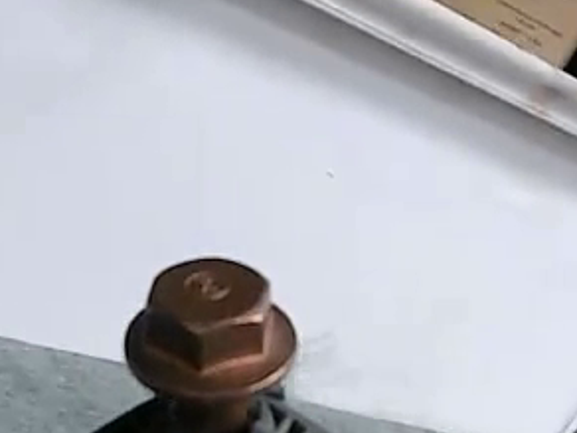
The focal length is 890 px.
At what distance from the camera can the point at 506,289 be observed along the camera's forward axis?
0.65m

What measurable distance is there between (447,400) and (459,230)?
0.467 feet

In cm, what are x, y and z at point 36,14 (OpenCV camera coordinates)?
(-12.1, -9.6, 42.8)

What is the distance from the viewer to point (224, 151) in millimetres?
503

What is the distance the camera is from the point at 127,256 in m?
0.50

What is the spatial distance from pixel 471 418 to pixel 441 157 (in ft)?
0.74

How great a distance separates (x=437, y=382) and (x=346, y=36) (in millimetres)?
276

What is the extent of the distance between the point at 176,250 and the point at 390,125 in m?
0.15

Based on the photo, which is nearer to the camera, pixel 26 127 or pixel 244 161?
pixel 26 127

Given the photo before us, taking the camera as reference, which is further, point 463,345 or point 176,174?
point 463,345

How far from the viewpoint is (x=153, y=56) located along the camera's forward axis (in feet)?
1.52

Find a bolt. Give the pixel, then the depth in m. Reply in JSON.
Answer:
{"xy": [210, 317], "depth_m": 0.107}

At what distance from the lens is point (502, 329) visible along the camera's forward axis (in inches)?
25.99

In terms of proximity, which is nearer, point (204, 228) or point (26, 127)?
point (26, 127)

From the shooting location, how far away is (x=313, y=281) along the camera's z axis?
56.9 centimetres

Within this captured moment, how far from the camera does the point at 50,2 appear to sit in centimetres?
42.9

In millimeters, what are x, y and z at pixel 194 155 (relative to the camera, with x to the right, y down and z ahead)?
(-52, -34, 495)

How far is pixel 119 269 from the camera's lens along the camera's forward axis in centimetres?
50.3
